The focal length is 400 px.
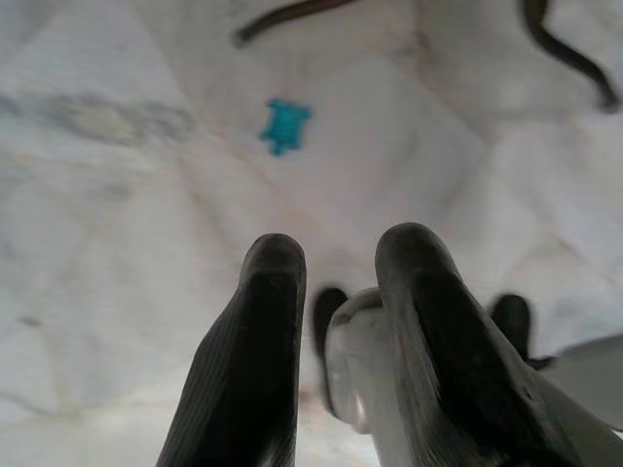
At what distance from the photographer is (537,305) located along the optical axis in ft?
2.063

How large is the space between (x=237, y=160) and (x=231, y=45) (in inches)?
7.59

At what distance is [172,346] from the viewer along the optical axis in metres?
0.631

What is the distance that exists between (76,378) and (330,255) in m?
0.457

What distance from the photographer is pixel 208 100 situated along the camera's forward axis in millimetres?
639

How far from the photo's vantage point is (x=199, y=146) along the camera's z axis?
637 millimetres

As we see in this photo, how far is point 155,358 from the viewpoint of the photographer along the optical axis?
0.630 metres

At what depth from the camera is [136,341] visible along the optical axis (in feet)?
2.074

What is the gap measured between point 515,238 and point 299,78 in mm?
436

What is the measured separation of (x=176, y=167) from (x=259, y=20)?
0.261m

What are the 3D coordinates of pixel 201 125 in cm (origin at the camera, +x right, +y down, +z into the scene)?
(-18.4, -18.0, 63.8)

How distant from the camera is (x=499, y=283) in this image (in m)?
0.631

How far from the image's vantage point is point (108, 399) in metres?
0.631

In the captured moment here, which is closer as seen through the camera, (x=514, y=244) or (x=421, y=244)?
(x=421, y=244)

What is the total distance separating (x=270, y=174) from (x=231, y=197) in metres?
0.072

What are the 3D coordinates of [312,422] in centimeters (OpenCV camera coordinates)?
(-0.4, 29.1, 61.1)

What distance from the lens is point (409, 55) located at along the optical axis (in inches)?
27.61

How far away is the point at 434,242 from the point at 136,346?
0.652 m

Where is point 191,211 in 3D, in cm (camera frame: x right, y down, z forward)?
(-20.0, -3.8, 63.4)
